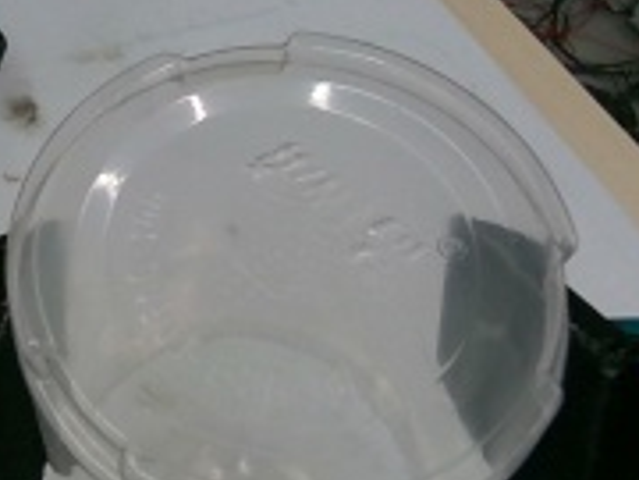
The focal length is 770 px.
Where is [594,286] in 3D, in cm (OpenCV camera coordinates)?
(15.7, 2.7, 48.8)

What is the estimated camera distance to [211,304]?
0.087m

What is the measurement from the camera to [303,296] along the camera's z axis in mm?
90

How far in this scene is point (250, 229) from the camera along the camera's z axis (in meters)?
0.091

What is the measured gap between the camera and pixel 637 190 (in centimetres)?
56.7

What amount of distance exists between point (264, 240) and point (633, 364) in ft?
0.130

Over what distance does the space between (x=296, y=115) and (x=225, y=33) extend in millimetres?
472

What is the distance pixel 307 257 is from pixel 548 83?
0.556 metres

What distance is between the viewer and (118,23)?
20.86 inches

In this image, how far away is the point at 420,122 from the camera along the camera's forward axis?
0.324 feet

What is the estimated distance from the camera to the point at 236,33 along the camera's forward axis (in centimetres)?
54.9

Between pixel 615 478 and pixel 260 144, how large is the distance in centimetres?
5.3

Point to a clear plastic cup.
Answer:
[285, 307]

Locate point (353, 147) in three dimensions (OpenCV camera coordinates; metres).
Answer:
(0.004, -0.011, 0.097)

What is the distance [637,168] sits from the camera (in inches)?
22.83
